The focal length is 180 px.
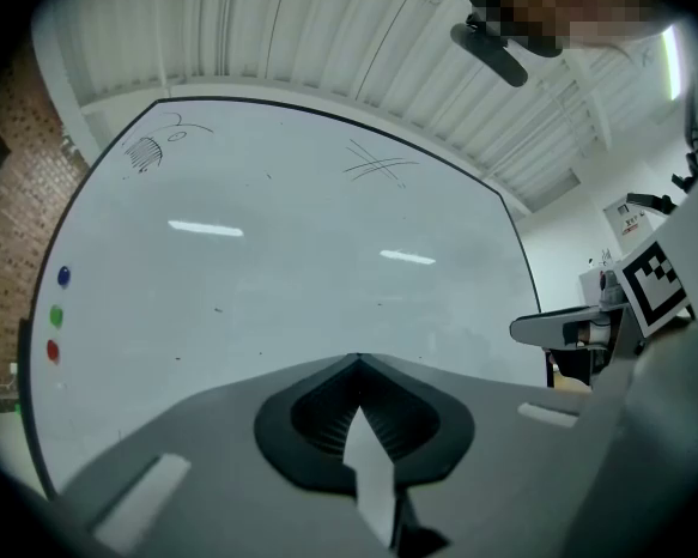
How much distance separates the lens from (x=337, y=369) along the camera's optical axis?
94 mm

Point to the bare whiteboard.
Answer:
(286, 264)

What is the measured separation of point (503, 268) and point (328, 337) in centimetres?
49.9

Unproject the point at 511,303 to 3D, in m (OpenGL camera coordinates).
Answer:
(0.417, -0.069, -0.364)

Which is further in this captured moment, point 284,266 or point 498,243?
point 498,243

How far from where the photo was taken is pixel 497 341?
30.3 centimetres

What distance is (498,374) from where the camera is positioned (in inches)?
10.87

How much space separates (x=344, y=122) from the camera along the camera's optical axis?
1.286 feet

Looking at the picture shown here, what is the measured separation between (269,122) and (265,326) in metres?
0.43

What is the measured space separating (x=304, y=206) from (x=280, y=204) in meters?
0.04

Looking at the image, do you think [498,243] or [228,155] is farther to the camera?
[498,243]

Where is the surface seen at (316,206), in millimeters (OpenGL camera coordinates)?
(-52, 115, -272)

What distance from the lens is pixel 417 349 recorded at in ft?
0.80

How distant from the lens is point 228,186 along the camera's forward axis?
0.23m

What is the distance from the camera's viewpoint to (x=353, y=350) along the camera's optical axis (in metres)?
0.22

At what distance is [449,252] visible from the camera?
340mm

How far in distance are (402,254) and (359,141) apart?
317 mm

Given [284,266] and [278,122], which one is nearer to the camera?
[284,266]
